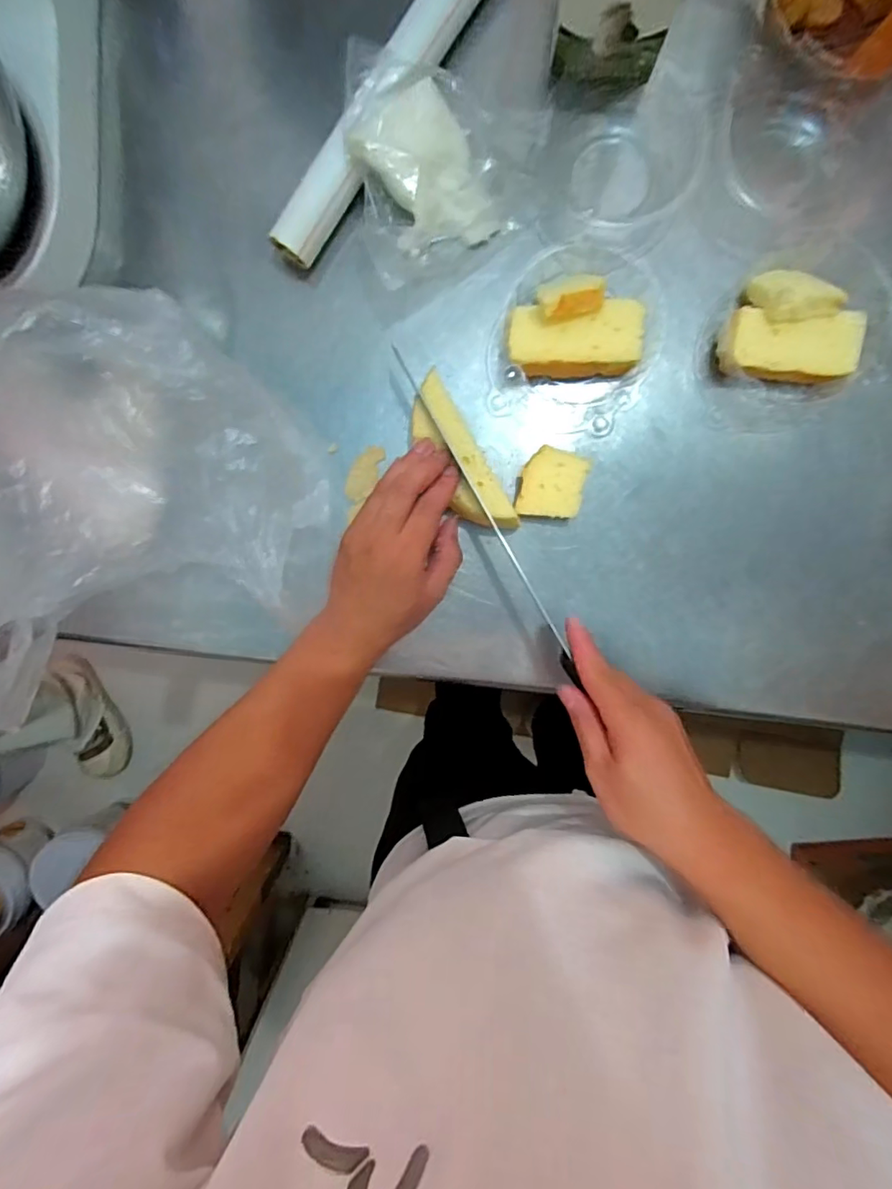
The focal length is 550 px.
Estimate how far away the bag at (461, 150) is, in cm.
37.3
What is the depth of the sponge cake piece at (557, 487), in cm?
41.2
